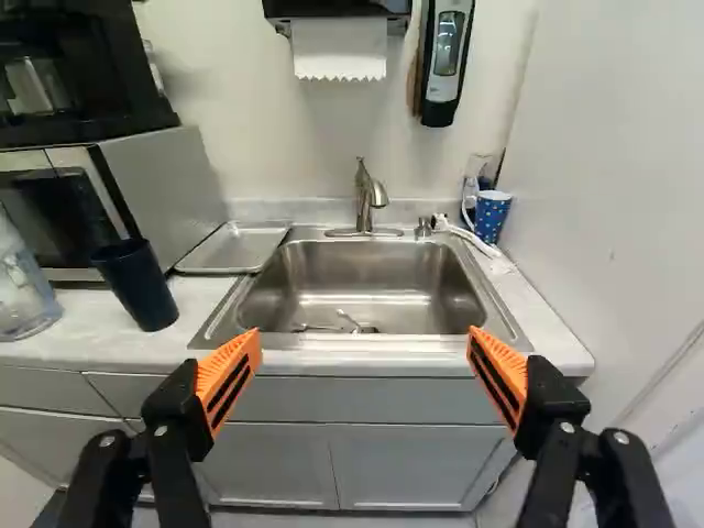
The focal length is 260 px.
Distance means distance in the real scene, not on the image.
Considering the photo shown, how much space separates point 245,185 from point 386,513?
4.050 ft

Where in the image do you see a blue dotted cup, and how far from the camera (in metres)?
[493, 217], 0.743 metres

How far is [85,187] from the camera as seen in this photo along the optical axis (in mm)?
480

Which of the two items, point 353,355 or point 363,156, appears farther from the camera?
point 363,156

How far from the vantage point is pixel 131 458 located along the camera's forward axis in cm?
10.1

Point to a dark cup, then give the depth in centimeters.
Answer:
(136, 288), 45.6 centimeters

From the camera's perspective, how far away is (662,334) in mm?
328

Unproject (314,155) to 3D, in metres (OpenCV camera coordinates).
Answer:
(-0.154, -0.386, 0.848)

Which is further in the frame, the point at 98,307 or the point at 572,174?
the point at 98,307

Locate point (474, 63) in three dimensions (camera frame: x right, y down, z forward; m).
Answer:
(0.303, -0.568, 0.692)

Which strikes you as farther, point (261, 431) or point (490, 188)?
point (490, 188)

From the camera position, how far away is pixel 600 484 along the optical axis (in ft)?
0.33

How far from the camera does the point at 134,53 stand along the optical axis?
0.56 m

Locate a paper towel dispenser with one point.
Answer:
(339, 8)

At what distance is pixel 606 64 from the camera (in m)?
0.41

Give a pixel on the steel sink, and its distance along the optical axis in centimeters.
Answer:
(375,293), 90.2 centimeters

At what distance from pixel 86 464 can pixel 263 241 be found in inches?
31.03

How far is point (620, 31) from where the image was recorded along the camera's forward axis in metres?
0.38

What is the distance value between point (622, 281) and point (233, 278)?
2.513ft

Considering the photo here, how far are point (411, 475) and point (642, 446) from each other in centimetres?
78.2

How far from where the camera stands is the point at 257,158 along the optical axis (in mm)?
854

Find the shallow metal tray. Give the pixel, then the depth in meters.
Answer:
[232,248], 0.796 meters
